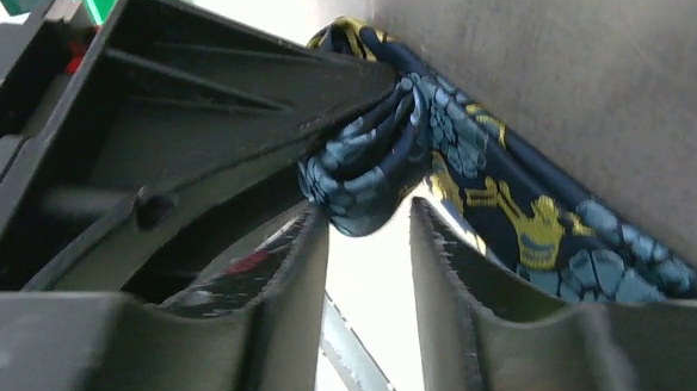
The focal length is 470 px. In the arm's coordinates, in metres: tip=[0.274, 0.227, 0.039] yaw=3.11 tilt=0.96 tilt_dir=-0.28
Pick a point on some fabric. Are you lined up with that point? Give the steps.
Fabric: pixel (531, 219)
Spot straight below the gripper: (424, 178)
Gap right in the picture ≈ 0.045 m
Gap up in the picture ≈ 0.023 m, ignoring height (the point only appears below the landing spot because of the viewpoint)
Picture right, in the arm's axes = (cos(yaw), sin(yaw)) = (cos(3.11), sin(3.11)) = (-1.000, 0.032)
Picture up, in the arm's axes = (-sin(yaw), cos(yaw)) = (-0.032, -1.000)
Move = gap right · picture right + gap up · picture up = 0.045 · (-1.000, 0.032) + 0.023 · (-0.032, -1.000) = (-0.046, -0.022) m
Goal = tip + move = (0.274, 0.227) + (-0.046, -0.022) = (0.228, 0.205) m
Distance to move = √((-0.046)² + (-0.022)²) = 0.051 m
Lined up (within 0.02 m)? 0.051 ≥ 0.02, so no
